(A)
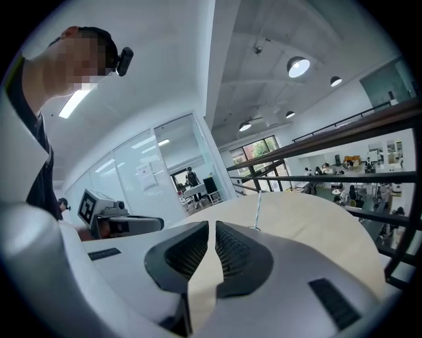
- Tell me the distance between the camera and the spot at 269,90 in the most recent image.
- Approximately 10.4 feet.
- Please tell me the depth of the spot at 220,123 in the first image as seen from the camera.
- Approximately 14.8 feet.
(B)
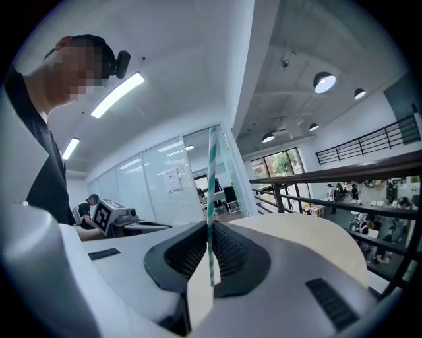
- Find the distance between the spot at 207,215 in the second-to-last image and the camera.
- Approximately 2.2 feet.
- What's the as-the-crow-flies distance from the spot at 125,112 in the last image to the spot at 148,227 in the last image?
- Approximately 10.7 feet.
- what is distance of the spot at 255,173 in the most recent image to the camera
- Approximately 16.7 feet.
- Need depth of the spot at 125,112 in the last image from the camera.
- Approximately 6.4 feet.
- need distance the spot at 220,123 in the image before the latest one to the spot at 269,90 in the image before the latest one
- Approximately 8.8 feet.
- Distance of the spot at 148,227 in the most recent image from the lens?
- Approximately 0.6 feet.
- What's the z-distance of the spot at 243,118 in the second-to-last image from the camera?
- Approximately 15.7 feet.
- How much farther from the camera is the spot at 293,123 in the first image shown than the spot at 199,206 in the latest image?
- 9.5 feet.
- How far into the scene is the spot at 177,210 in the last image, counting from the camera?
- Approximately 6.3 feet.
